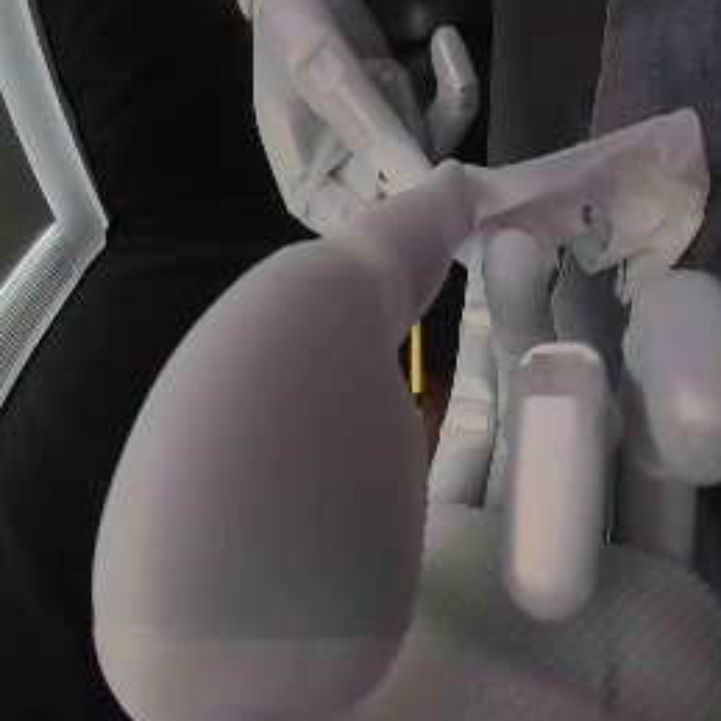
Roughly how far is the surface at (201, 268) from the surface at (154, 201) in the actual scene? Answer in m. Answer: Just about 0.36 m.
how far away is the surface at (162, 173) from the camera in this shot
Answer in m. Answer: Looks like 1.21 m.
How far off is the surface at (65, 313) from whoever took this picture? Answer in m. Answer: 1.18 m or so.
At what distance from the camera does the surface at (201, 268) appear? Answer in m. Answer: Estimated at 1.23 m.
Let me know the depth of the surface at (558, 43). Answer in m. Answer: 0.21 m, roughly.
